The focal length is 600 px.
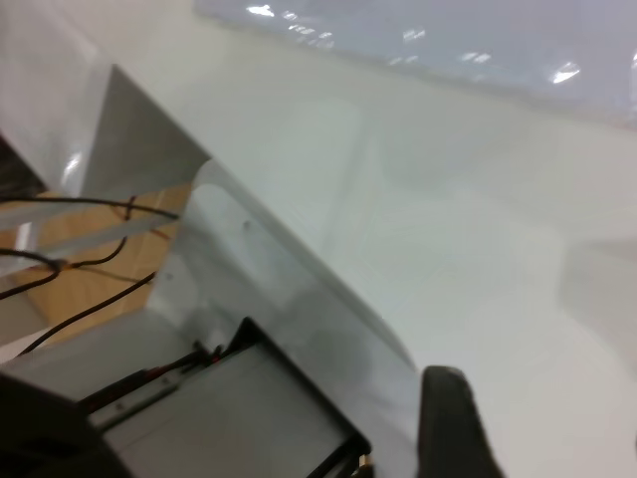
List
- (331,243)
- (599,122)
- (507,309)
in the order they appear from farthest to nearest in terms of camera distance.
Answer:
1. (331,243)
2. (507,309)
3. (599,122)

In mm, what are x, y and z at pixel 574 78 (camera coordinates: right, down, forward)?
(75, -47, 174)

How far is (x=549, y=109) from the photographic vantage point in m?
0.181

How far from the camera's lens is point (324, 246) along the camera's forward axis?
24.7cm

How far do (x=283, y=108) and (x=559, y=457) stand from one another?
6.42 inches

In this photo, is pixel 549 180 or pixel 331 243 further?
pixel 331 243

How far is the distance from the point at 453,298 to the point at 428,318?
0.55 inches

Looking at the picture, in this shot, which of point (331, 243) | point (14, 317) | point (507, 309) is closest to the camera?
point (507, 309)

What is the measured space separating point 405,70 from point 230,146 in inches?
3.59

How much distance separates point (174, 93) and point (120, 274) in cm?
149.6

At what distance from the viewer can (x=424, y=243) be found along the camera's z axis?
219mm

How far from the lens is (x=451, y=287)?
0.217 metres

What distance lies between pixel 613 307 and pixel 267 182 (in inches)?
5.49

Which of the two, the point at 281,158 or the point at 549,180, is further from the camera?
the point at 281,158

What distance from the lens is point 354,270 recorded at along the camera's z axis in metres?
0.241

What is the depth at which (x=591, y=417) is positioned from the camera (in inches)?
7.84

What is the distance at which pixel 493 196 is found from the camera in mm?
199

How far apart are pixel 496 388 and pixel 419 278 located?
47 millimetres

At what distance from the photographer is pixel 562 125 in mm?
180

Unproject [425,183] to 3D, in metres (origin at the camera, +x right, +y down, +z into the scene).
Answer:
(0.039, -0.021, 0.212)

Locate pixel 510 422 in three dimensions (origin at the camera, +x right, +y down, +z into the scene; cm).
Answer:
(7.0, 6.4, 21.8)

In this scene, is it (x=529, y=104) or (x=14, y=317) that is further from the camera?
(x=14, y=317)

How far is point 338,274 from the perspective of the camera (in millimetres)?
246
